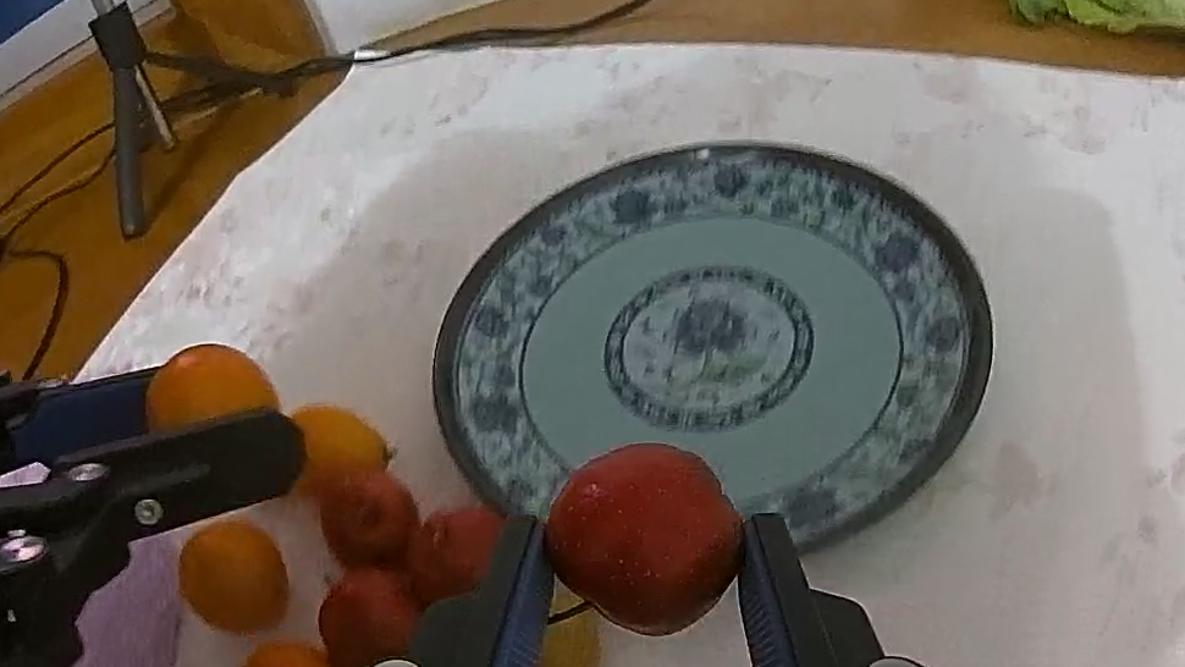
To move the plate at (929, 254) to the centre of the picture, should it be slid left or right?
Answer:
left
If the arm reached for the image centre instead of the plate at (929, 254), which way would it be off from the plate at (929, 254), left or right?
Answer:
left
